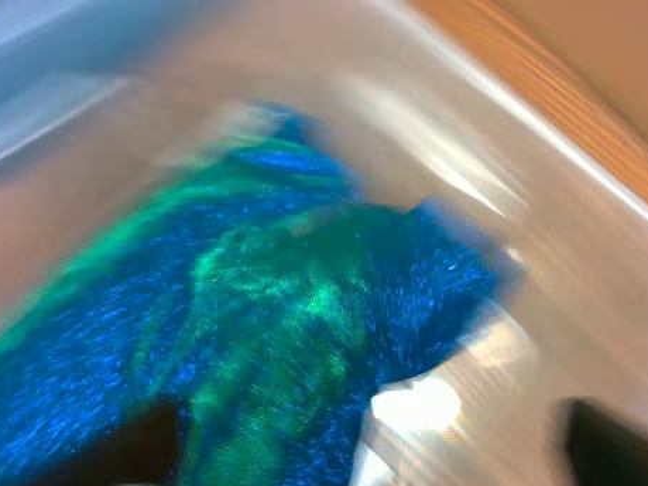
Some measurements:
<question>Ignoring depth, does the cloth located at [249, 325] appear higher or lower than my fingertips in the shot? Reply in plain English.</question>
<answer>In the shot, the cloth located at [249, 325] appears higher than the fingertips.</answer>
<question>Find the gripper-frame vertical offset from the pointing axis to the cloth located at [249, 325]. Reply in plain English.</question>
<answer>The TCP, moving up or down in the gripper's frame to center on the cloth located at [249, 325], needs to go 5 cm down.</answer>
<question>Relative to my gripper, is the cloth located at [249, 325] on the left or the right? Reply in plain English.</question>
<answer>With respect to the fingers, the cloth located at [249, 325] is located on the left.</answer>
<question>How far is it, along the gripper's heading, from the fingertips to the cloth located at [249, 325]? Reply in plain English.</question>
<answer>The fingertips would come level with the cloth located at [249, 325] after a forward move of 12 cm.</answer>
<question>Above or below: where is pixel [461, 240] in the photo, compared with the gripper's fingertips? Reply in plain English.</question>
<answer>In the photo, pixel [461, 240] is above the gripper's fingertips.</answer>
